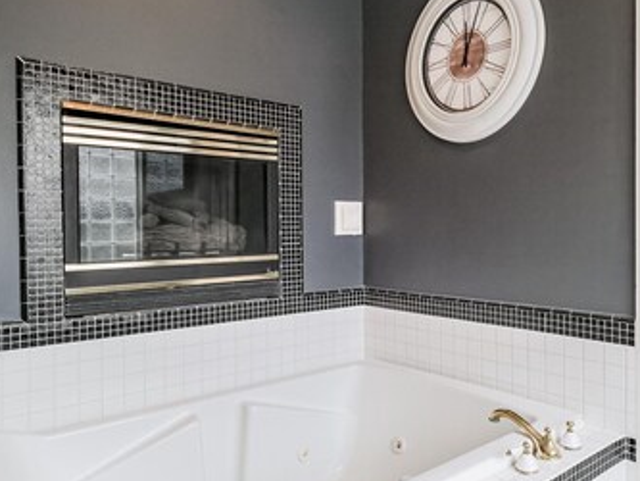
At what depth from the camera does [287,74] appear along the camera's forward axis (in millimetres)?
2434

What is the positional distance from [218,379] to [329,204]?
0.91 metres

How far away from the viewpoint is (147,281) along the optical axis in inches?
82.9

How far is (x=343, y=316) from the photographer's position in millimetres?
2615

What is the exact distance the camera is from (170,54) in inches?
83.8

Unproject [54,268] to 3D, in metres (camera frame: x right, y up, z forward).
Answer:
(-0.85, -0.09, 1.92)

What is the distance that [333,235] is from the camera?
2.59 metres

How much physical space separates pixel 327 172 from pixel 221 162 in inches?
20.2

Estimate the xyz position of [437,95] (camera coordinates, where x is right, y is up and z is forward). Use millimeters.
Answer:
(497, 606, 2244)

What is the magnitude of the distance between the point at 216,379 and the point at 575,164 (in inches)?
61.6

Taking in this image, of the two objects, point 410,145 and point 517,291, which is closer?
point 517,291

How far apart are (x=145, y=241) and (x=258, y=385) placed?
701mm

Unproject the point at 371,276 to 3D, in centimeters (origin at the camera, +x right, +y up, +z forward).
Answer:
(26, -17, 266)

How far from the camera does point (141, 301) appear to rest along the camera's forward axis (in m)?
2.09

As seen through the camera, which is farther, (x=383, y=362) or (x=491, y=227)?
(x=383, y=362)

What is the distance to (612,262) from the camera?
1718mm

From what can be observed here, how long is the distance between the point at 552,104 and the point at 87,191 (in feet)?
5.38

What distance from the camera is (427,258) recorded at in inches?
93.0

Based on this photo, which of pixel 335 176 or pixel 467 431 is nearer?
pixel 467 431

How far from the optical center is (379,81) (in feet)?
8.42

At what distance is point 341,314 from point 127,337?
3.15ft
